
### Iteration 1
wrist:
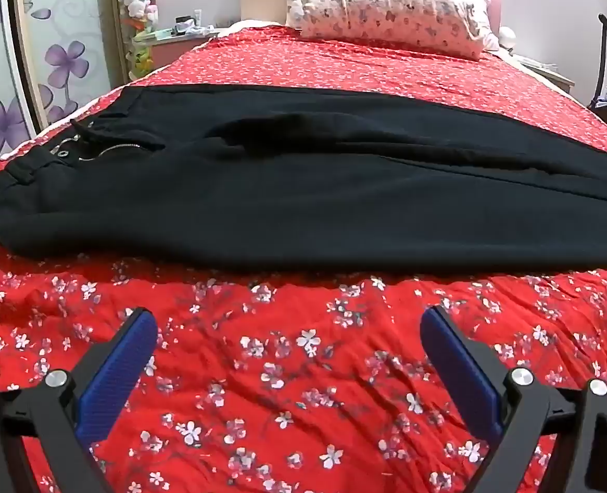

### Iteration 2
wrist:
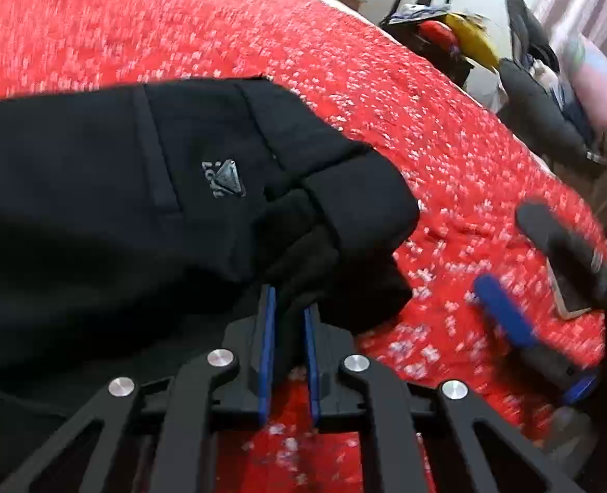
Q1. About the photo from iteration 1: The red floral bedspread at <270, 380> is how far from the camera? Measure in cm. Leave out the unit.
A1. 13.7

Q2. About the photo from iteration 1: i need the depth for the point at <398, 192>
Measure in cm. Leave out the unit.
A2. 25.4


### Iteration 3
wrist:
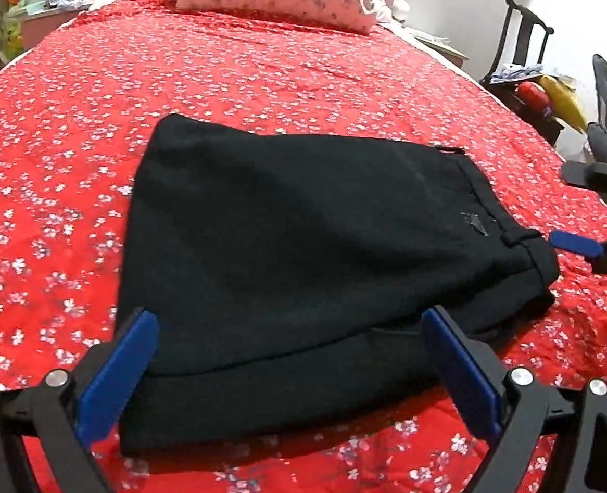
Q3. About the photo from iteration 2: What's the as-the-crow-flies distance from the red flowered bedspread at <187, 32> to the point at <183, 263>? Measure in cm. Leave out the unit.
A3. 43.4

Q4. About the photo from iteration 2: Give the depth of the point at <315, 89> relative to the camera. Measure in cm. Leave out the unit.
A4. 35.6

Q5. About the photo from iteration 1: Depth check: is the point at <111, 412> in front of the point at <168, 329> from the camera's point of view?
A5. Yes

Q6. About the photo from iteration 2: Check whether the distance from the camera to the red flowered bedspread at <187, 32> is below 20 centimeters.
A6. No

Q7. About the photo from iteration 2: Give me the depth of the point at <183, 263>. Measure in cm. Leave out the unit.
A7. 11.7

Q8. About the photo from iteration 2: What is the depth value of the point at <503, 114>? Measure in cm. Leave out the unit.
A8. 102.2

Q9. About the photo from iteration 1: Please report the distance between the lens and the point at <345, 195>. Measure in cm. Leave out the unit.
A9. 24.4

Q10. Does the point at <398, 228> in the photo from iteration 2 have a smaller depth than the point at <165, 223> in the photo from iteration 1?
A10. Yes

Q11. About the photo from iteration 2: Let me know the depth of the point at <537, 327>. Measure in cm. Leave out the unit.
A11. 21.1

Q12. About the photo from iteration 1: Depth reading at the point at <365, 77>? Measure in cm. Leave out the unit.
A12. 60.9

